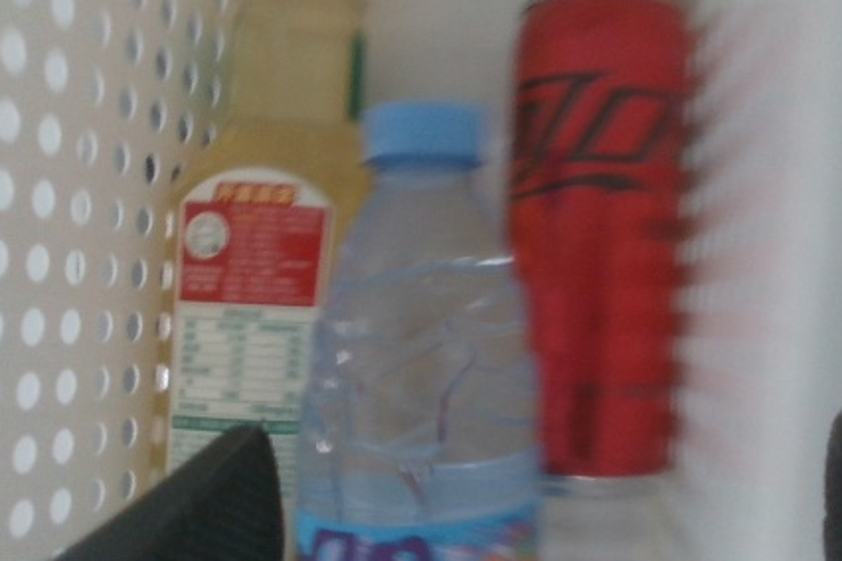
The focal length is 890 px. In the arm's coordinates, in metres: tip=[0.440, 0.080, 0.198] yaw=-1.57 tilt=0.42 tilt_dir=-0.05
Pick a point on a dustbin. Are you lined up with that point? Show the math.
Dustbin: at (8, 196)
Where the gripper would land: (533, 399)
Offset right in the image ≈ -0.116 m
Offset up in the image ≈ 0.053 m
Image right, in the arm's axes = (cos(yaw), sin(yaw)) = (cos(-1.57), sin(-1.57)) = (0.001, -1.000)
Image up, in the arm's axes = (-sin(yaw), cos(yaw)) = (1.000, 0.001)
Move = offset right * image right + offset up * image up = -0.116 * (0.001, -1.000) + 0.053 * (1.000, 0.001) = (0.053, 0.116) m
Goal = tip + move = (0.440, 0.080) + (0.053, 0.116) = (0.493, 0.196) m
Length of the move = sqrt(0.053^2 + 0.116^2) = 0.128 m
Lined up (within 0.02 m)? 0.128 >= 0.02, so no
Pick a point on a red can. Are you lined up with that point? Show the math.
Red can: at (597, 216)
Where the gripper would land: (533, 399)
Offset right in the image ≈ 0.021 m
Offset up in the image ≈ 0.049 m
Image right, in the arm's axes = (cos(yaw), sin(yaw)) = (cos(-1.57), sin(-1.57)) = (0.001, -1.000)
Image up, in the arm's axes = (-sin(yaw), cos(yaw)) = (1.000, 0.001)
Move = offset right * image right + offset up * image up = 0.021 * (0.001, -1.000) + 0.049 * (1.000, 0.001) = (0.049, -0.021) m
Goal = tip + move = (0.440, 0.080) + (0.049, -0.021) = (0.489, 0.059) m
Length of the move = sqrt(0.049^2 + (-0.021)^2) = 0.053 m
Lined up (within 0.02 m)? 0.053 >= 0.02, so no
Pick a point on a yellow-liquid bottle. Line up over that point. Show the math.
Yellow-liquid bottle: at (255, 255)
Where the gripper would land: (533, 399)
Offset right in the image ≈ -0.078 m
Offset up in the image ≈ 0.042 m
Image right, in the arm's axes = (cos(yaw), sin(yaw)) = (cos(-1.57), sin(-1.57)) = (0.001, -1.000)
Image up, in the arm's axes = (-sin(yaw), cos(yaw)) = (1.000, 0.001)
Move = offset right * image right + offset up * image up = -0.078 * (0.001, -1.000) + 0.042 * (1.000, 0.001) = (0.042, 0.078) m
Goal = tip + move = (0.440, 0.080) + (0.042, 0.078) = (0.482, 0.158) m
Length of the move = sqrt(0.042^2 + 0.078^2) = 0.089 m
Already lined up (within 0.02 m)? 0.089 >= 0.02, so no
